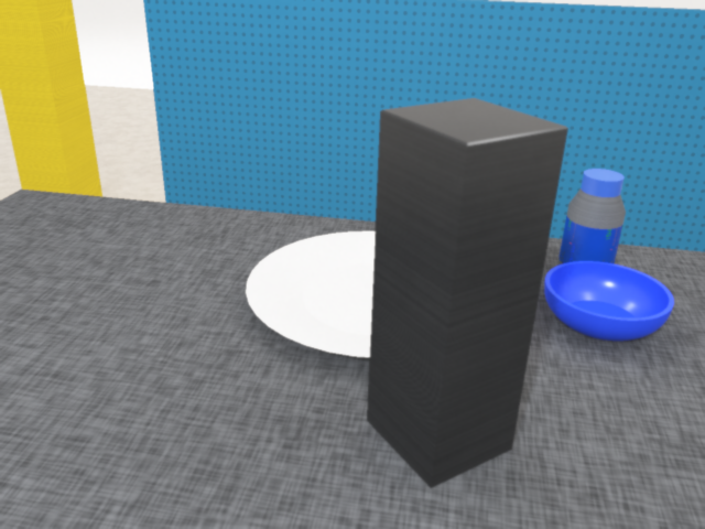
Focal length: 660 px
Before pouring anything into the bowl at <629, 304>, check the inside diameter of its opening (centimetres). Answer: roughly 8.2 cm
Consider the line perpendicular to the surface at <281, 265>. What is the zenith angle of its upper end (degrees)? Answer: roughly 11°
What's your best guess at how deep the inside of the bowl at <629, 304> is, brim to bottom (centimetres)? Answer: roughly 2.6 cm
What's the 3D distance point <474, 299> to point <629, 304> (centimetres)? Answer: roughly 25.9 cm
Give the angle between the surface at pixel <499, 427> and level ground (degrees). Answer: roughly 90°
